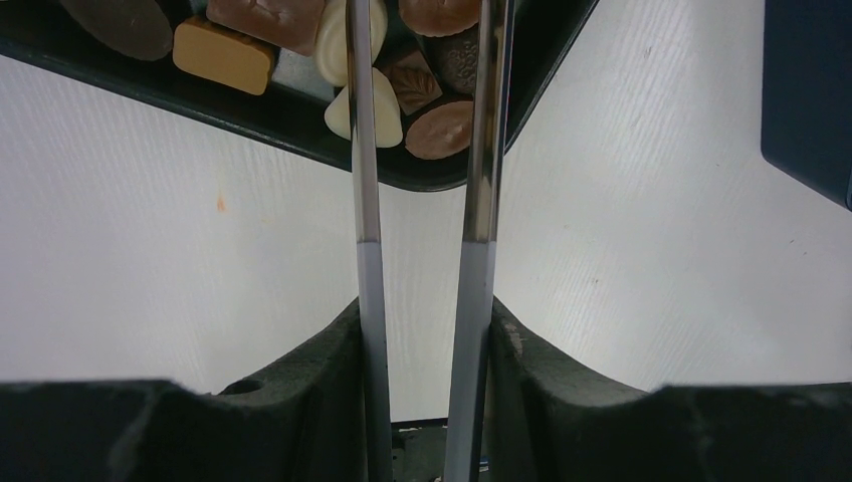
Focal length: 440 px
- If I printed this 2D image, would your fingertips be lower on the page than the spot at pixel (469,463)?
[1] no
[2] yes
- [1] no
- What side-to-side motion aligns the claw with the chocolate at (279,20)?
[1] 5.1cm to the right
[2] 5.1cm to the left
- [2] 5.1cm to the left
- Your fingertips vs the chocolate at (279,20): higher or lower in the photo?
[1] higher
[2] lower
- [2] lower
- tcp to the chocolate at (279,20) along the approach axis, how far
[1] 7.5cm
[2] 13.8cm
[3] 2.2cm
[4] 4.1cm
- [1] 7.5cm
